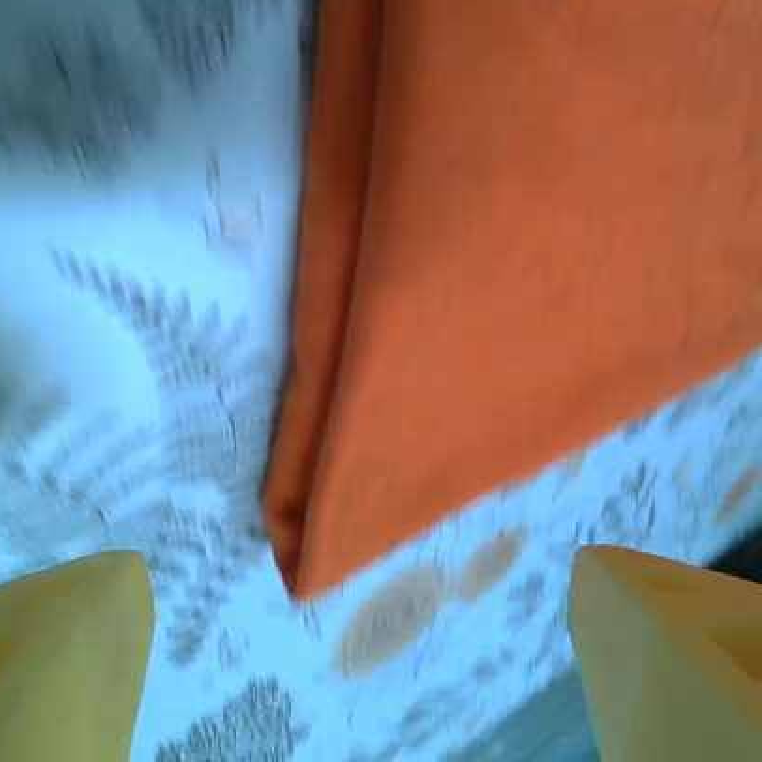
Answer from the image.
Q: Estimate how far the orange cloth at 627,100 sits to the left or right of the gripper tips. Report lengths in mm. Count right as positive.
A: +53
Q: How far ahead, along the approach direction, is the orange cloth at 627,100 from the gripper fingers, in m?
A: 0.078
